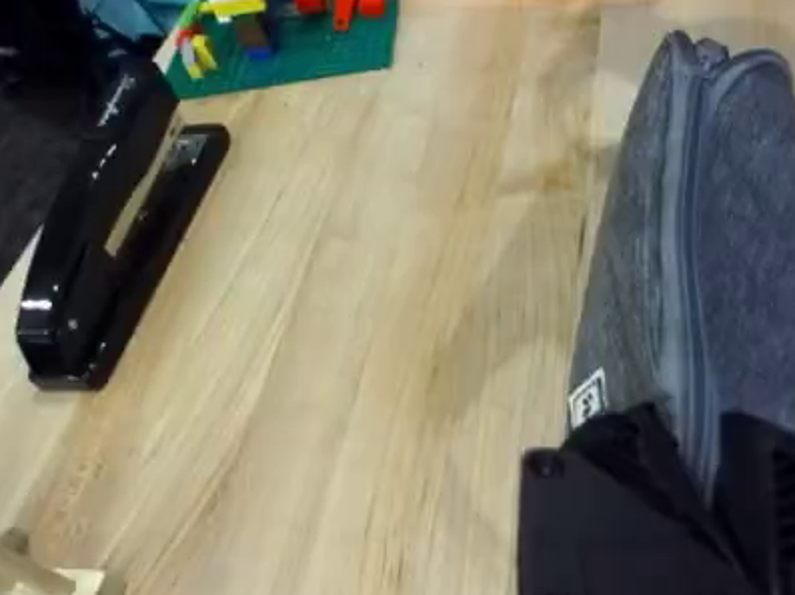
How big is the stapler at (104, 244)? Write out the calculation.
Actual size ≈ 16.9 cm
Edges: (34, 382), (177, 102)
Size in the image = √((177 − 34)² + (382 − 102)²) = 314 px
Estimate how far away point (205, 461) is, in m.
0.310
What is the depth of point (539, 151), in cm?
39.2
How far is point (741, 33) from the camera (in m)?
0.423
